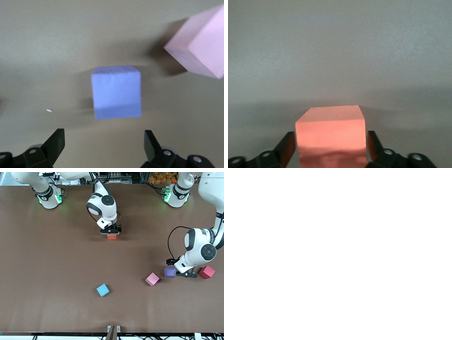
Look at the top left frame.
Looking through the camera, the pink block at (201, 42) is about 5.8 inches away.
Looking through the camera, the purple block at (116, 92) is about 6.4 inches away.
Laterally, the purple block at (116, 92) lies away from the gripper tips by 0.6 inches right.
The side of the gripper that the pink block at (201, 42) is on is the right.
